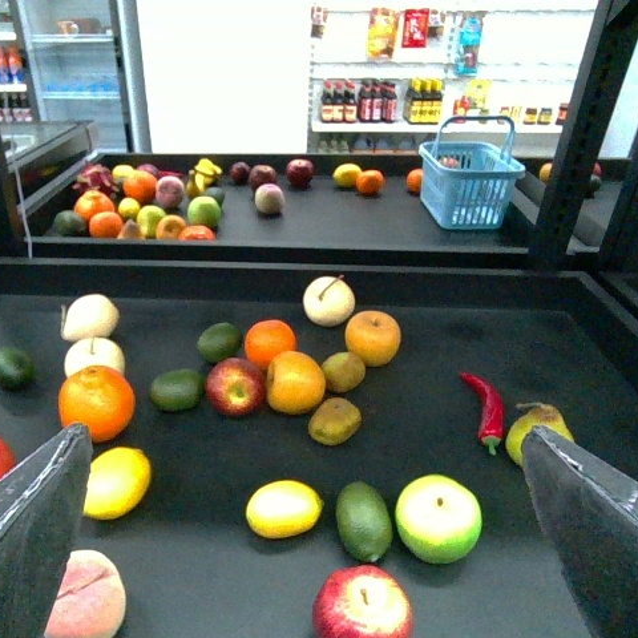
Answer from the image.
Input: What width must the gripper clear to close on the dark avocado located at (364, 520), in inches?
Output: 2.3 inches
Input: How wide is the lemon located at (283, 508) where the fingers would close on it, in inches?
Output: 3.2 inches
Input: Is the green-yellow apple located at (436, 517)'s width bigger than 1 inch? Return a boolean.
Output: True
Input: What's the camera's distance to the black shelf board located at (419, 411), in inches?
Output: 28.7 inches
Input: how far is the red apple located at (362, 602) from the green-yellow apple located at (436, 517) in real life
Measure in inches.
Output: 4.9 inches
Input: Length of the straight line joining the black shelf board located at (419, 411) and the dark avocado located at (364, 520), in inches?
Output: 9.7 inches
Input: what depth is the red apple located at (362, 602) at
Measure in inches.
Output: 16.8 inches
